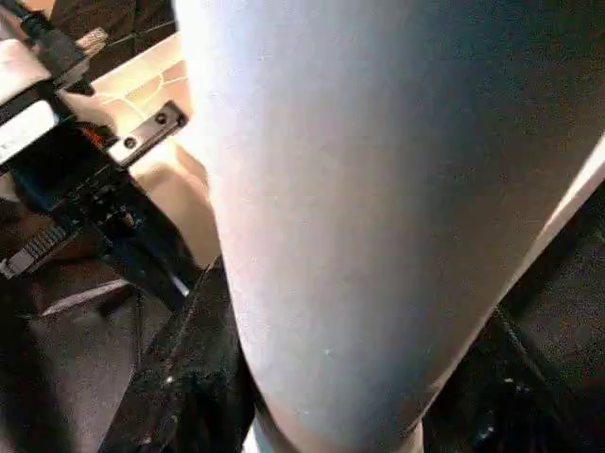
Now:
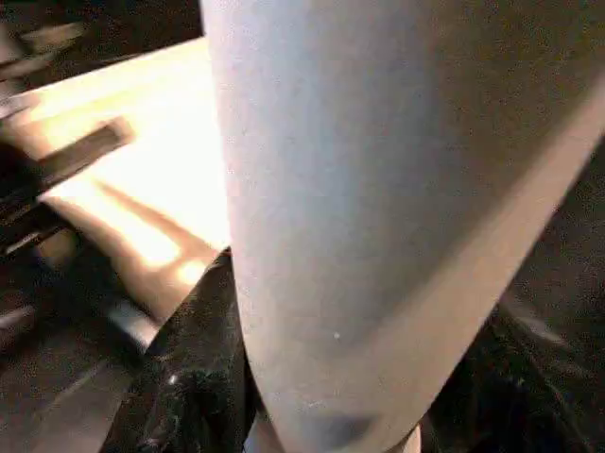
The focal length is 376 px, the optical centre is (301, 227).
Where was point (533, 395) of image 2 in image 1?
on the gripper
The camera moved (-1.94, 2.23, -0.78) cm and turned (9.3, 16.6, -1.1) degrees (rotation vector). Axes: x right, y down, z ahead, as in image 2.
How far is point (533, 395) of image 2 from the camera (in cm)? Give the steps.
In image 1: it moves with the camera, so can't triangulate
Depth by eye ≈ 6.3 cm
